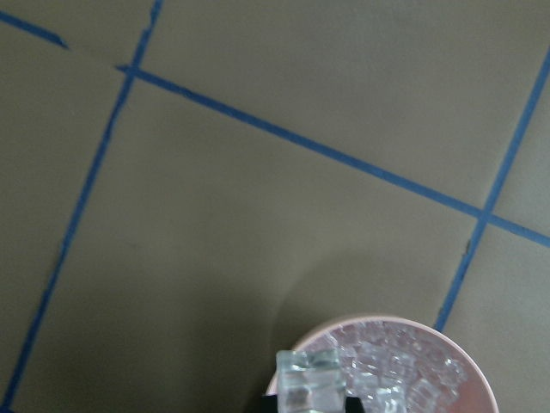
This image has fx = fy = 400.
In this image, the depth of the spot at pixel [449, 370] is roughly 14.2 inches.
Of the spot at pixel [213, 304] and the spot at pixel [290, 401], the one farther from the camera is the spot at pixel [213, 304].
In this image, the depth of the spot at pixel [249, 362] is roughly 17.1 inches.
The 3D distance between the spot at pixel [449, 370] and the spot at pixel [213, 304] comes to 9.5 inches.
The distance separating the spot at pixel [266, 290] and the spot at pixel [249, 362] is roughly 3.2 inches.
